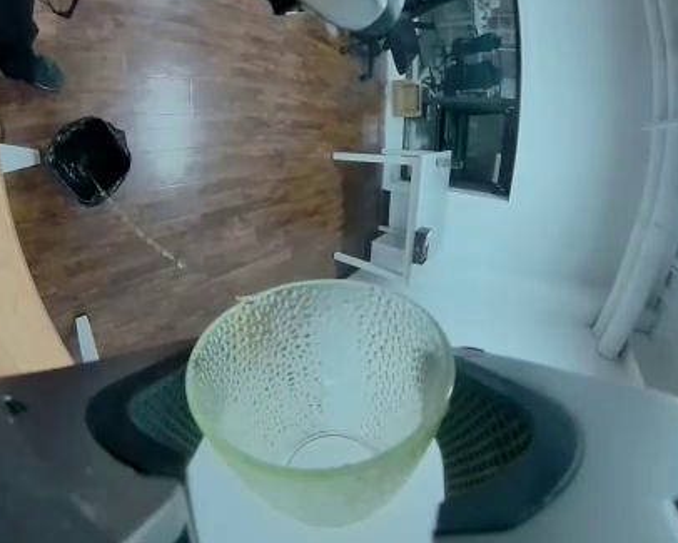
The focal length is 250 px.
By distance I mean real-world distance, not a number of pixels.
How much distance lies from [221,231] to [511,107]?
238.0 centimetres

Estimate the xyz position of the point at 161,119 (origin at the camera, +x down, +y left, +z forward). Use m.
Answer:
(-0.549, 0.678, 0.709)

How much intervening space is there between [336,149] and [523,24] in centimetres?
188.3

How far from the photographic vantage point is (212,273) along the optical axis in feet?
3.74

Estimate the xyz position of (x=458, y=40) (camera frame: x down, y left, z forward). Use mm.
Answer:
(-2015, -1158, 1602)

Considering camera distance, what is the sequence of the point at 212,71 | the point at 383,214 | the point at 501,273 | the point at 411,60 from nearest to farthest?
the point at 212,71 → the point at 411,60 → the point at 501,273 → the point at 383,214

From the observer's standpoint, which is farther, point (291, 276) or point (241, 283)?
point (291, 276)

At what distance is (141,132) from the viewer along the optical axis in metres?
0.67

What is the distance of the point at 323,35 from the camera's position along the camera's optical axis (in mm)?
1161

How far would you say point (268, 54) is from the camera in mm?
943

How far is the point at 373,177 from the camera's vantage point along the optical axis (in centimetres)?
214.5

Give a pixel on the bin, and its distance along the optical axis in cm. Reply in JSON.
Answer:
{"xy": [87, 157], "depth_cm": 55.5}

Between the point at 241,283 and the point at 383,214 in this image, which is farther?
the point at 383,214

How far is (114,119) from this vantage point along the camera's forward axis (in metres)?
0.58

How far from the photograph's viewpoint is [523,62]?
1314 mm

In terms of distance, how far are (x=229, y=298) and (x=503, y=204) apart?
2129 millimetres

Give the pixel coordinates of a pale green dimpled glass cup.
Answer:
(323, 368)

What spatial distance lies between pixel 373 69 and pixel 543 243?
79.72 inches

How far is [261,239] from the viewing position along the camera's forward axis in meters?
1.33
